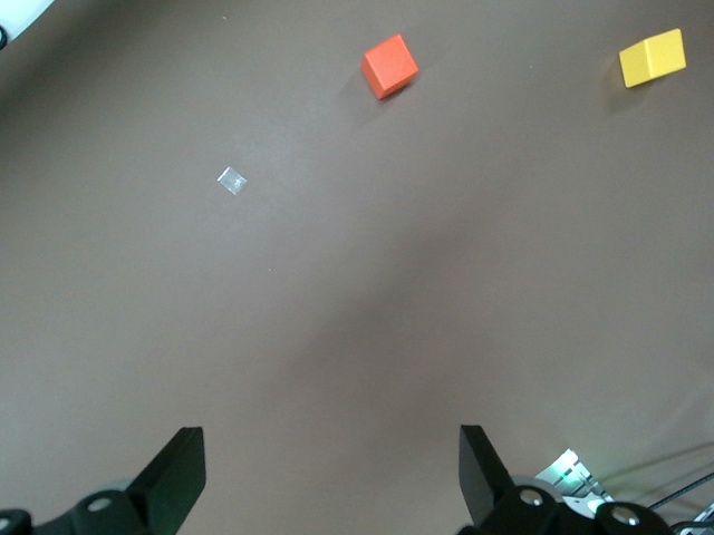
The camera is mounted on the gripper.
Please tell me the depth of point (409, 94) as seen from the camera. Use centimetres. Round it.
57
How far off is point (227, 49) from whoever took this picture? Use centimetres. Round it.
54
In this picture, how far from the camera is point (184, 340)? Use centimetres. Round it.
59
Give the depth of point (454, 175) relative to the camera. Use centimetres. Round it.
60
